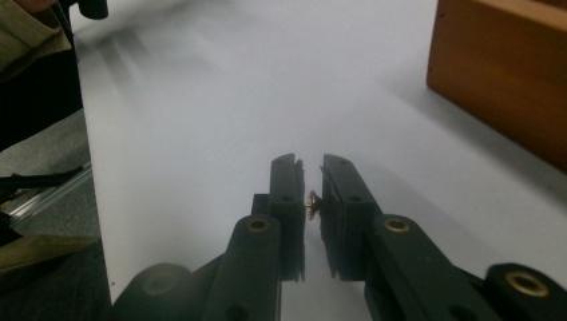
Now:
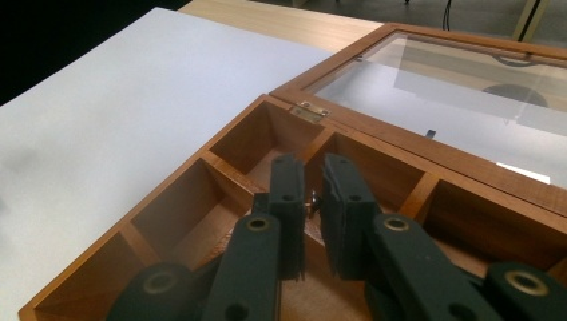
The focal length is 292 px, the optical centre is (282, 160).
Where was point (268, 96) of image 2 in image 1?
out of view
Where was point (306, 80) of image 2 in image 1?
out of view
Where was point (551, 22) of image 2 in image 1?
out of view
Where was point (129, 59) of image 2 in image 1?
out of view
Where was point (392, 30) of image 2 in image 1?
out of view
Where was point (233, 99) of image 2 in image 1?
out of view
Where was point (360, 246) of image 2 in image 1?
on the gripper
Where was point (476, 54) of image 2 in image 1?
out of view
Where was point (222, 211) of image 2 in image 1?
out of view
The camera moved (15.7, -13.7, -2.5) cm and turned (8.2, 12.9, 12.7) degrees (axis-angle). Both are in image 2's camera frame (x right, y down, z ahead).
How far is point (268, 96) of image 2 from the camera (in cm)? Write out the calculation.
Same point in image 1: out of view, so can't triangulate
Depth by eye ≈ 21.3 cm
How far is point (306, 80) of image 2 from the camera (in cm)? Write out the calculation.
Same point in image 1: out of view, so can't triangulate
Depth by eye ≈ 23.0 cm
